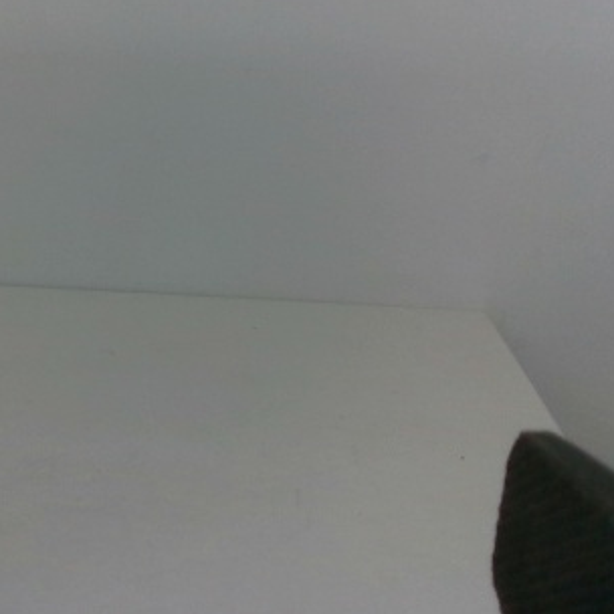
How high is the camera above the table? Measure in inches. 10.3 inches.
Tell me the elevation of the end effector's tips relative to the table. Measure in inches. 7.5 inches.
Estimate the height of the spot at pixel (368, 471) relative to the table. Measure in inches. 0.0 inches.
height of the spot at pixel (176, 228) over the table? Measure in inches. 1.9 inches.
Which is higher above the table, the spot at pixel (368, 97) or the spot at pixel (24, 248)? The spot at pixel (368, 97).
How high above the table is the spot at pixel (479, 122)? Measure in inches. 5.4 inches.
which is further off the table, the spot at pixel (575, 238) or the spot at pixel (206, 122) The spot at pixel (206, 122).
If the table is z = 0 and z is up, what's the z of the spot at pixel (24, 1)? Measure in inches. 7.9 inches.
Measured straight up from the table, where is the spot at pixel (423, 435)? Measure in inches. 0.0 inches.
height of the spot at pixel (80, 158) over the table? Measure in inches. 3.8 inches.
